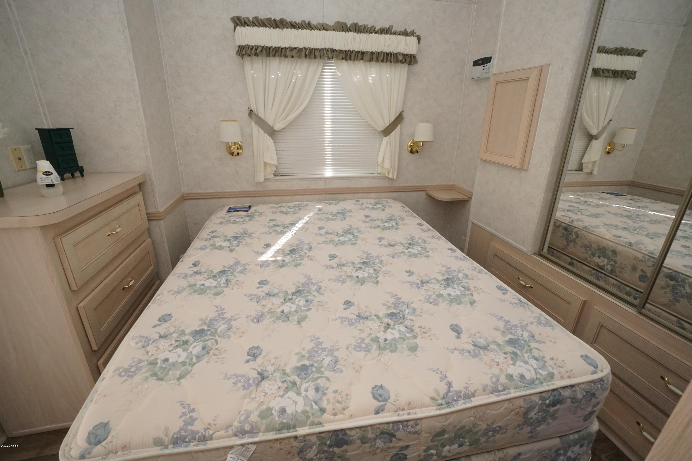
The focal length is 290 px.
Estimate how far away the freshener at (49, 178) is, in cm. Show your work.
Edge pixels: (43, 160), (51, 197)
Actual size ≈ 16.6 cm
Size in the image = √((51 - 43)² + (197 - 160)²) = 38 px
Depth = focal length × actual size / size in the image = 290 × 16.6 / 38 = 126.7 cm
